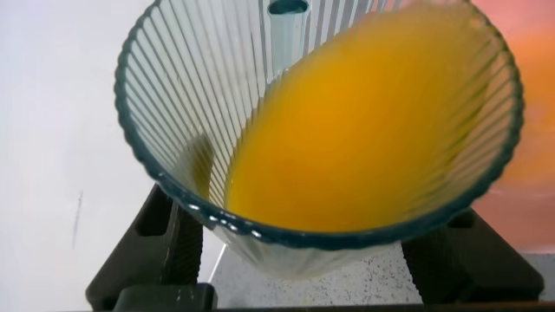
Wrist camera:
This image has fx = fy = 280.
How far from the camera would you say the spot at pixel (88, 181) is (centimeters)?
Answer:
About 32.9 centimeters.
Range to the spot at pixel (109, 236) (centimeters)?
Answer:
About 38.0 centimeters.
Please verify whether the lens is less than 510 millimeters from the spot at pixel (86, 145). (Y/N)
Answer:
Y
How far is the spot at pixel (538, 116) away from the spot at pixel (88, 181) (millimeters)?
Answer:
That's roughly 408 millimeters.
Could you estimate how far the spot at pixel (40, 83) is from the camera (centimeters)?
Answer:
Looks like 26.3 centimeters.
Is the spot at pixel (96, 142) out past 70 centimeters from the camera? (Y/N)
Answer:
N
